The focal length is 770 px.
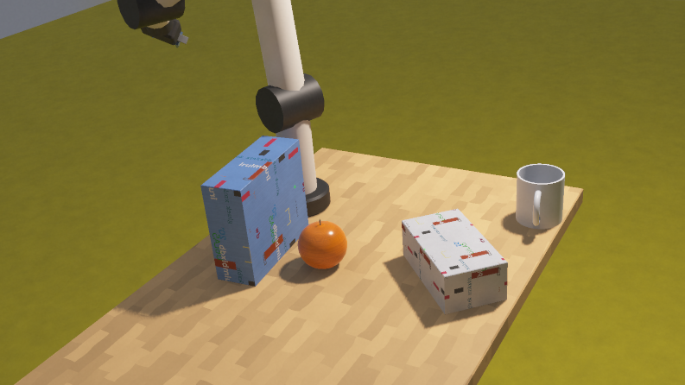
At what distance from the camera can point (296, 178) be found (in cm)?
125.9

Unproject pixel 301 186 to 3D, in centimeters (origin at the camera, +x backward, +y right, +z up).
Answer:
(-128.0, -6.7, 1.1)

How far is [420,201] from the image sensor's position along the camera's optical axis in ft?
4.516

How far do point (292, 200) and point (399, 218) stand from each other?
0.644 ft

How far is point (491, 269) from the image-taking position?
3.492 feet

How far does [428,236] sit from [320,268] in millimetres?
177

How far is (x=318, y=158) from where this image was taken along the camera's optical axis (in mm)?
1576

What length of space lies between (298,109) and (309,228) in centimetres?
21.4

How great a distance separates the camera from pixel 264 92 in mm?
1277

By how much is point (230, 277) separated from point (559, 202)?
1.766ft

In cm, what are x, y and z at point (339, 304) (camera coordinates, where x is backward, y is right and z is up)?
(-111.8, -0.5, -16.2)

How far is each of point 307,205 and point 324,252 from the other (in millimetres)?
195

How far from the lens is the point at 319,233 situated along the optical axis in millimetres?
1170

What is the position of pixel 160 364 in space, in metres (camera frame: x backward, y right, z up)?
(-1.027, -0.244, -0.231)

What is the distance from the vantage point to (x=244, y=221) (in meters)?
1.122

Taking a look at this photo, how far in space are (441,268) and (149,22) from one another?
0.647 m

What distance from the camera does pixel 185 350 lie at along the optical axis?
41.36 inches

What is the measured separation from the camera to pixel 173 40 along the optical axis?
57.96 inches
